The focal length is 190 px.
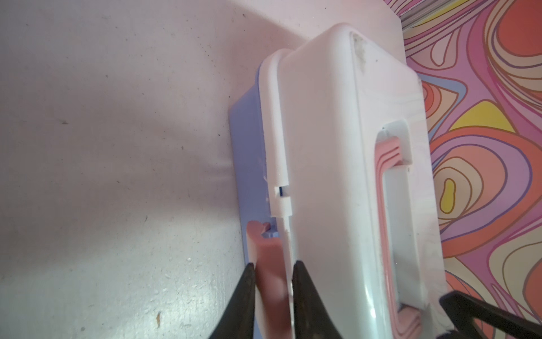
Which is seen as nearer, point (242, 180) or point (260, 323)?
point (260, 323)

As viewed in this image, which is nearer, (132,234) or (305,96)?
(305,96)

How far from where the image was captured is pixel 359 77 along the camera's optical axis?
99mm

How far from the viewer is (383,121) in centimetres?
11.2

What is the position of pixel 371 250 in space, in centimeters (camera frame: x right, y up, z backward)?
(4.9, -3.9, -9.5)

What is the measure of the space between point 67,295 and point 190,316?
0.270 ft

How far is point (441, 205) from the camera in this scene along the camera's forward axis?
562 millimetres

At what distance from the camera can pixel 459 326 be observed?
0.120 meters

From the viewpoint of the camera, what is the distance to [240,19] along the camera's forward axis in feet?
0.699

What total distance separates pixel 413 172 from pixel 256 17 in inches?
9.01

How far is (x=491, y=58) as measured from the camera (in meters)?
0.477

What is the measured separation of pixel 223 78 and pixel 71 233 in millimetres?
163

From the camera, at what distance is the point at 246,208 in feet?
0.566

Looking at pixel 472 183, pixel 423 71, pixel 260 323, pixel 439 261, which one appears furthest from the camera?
pixel 423 71

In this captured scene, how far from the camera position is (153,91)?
0.154 meters

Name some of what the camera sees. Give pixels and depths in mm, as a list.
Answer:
- pink latch (265, 249): 93 mm

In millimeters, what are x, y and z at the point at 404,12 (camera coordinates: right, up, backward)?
(404, 448, -585)

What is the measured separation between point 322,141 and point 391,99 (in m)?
0.066
